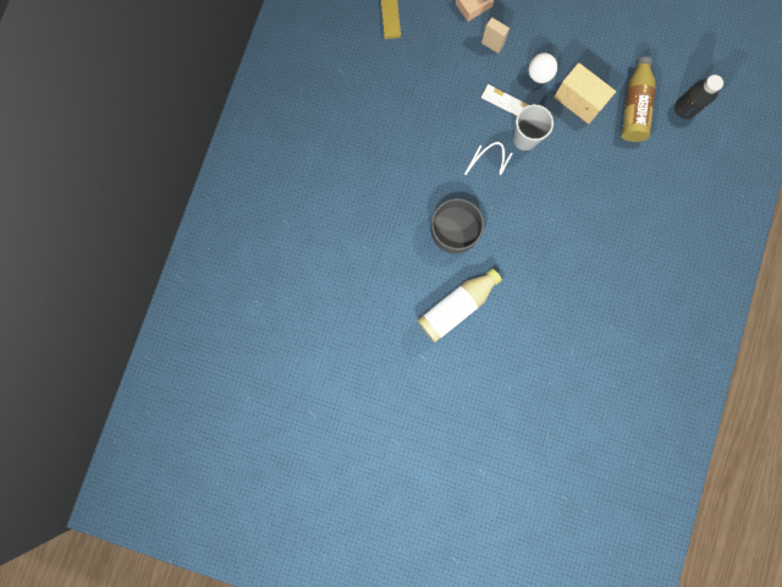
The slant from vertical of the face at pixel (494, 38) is 0 deg.
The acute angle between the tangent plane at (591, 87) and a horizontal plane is 0 deg.
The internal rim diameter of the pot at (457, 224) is 95 mm.
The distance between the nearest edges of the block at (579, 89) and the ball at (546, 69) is 24 mm.
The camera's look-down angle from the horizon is 83 deg.
